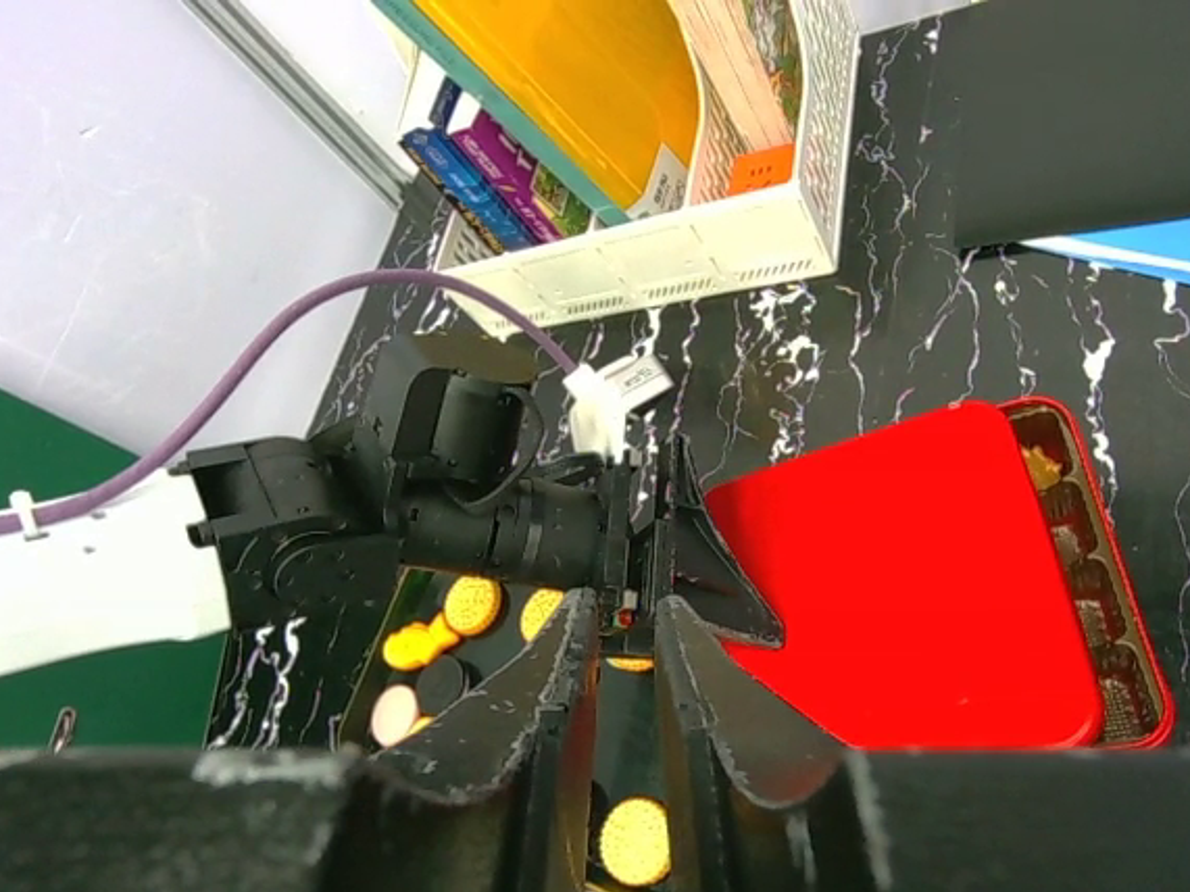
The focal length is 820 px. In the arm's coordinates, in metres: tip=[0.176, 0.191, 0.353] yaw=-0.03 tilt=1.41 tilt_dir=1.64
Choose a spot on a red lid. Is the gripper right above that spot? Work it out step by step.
Red lid: at (897, 547)
Spot straight below the gripper: (975, 837)
Gap right in the image ≈ 0.001 m
Gap up in the image ≈ 0.130 m
Image right, in the arm's axes = (cos(yaw), sin(yaw)) = (cos(-0.03), sin(-0.03)) = (1.000, -0.030)
Image up, in the arm's axes = (-sin(yaw), cos(yaw)) = (0.030, 1.000)
Move = gap right * image right + gap up * image up = 0.001 * (1.000, -0.030) + 0.130 * (0.030, 1.000) = (0.005, 0.130) m
Target = tip + move = (0.176, 0.191) + (0.005, 0.130) = (0.181, 0.321) m
Distance to move = sqrt(0.005^2 + 0.130^2) = 0.130 m
Lined up (within 0.02 m)? 0.130 >= 0.02, so no
